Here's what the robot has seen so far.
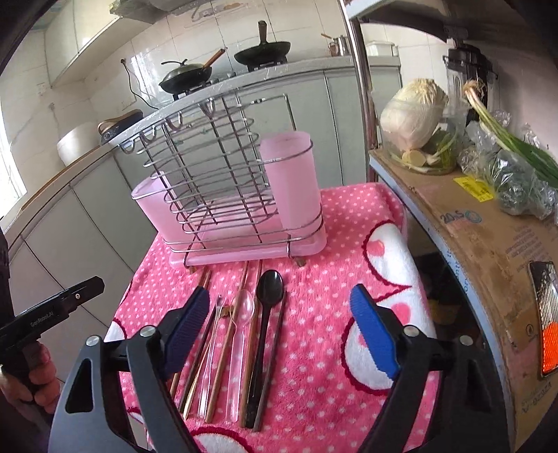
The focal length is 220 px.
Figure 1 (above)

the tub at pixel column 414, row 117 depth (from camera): 30.3cm.
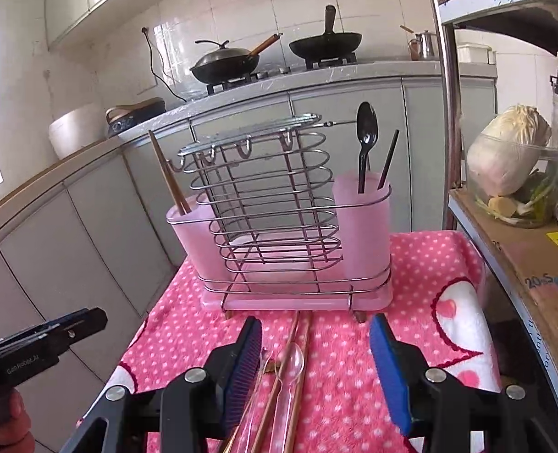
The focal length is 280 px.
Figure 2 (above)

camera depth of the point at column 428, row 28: 107.9cm.
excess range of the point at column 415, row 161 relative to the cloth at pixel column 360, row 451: 76.4cm.
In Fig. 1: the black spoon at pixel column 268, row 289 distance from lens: 27.8cm.
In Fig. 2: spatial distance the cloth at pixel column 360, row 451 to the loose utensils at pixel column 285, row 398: 9.9cm.
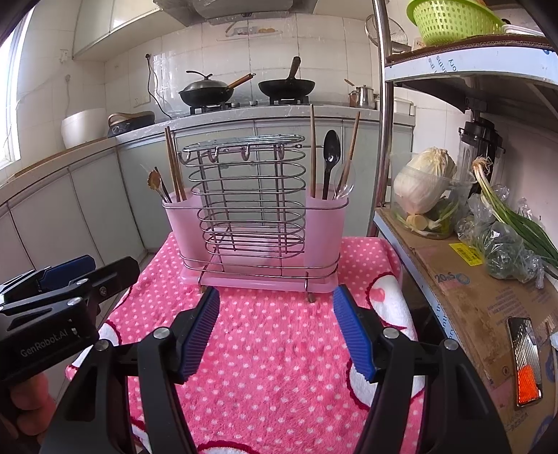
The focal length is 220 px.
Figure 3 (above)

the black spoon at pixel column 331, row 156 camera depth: 29.7cm.
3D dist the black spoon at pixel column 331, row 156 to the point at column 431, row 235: 32.2cm.
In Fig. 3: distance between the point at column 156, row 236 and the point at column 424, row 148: 154.2cm.
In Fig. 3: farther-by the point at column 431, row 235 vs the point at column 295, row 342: 14.7cm.
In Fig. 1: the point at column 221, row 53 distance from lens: 75.5cm.
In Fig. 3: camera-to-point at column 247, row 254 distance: 39.2cm.
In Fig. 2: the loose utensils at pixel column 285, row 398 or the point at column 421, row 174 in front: The loose utensils at pixel column 285, row 398.
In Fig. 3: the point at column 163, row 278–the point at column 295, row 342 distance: 28.5cm.
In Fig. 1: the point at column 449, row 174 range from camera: 33.3cm.
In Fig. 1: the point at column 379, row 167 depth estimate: 45.1cm.
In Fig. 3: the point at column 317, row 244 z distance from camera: 30.3cm.
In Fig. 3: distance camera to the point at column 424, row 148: 83.9cm.
